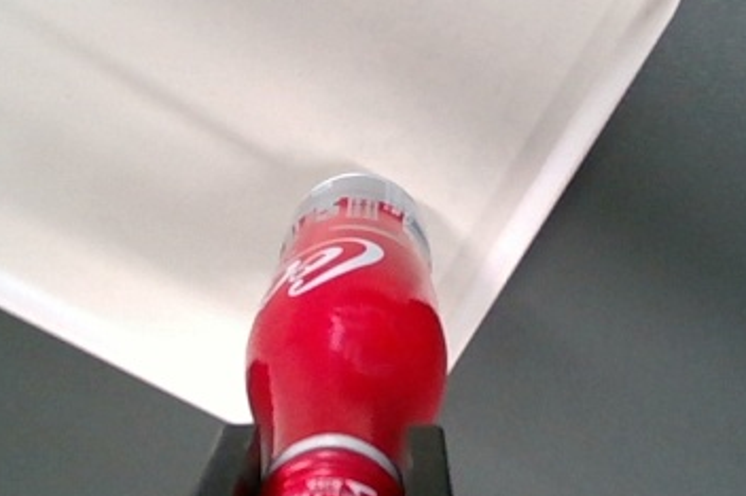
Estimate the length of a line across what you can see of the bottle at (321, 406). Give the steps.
Physical size ≈ 4.1 cm
Endpoints: (251, 406), (437, 406)
Size in the image = 437 − 251 = 186 px
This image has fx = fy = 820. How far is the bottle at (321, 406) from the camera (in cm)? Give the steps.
Depth = focal length × physical size / size in the image = 820 × 4.1 / 186 = 18.1 cm
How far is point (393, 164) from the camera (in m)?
0.327
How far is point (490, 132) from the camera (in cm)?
32.7
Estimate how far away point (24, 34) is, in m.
0.308
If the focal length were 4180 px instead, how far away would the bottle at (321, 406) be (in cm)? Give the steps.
Depth = focal length × physical size / size in the image = 4180 × 4.1 / 186 = 92.1 cm
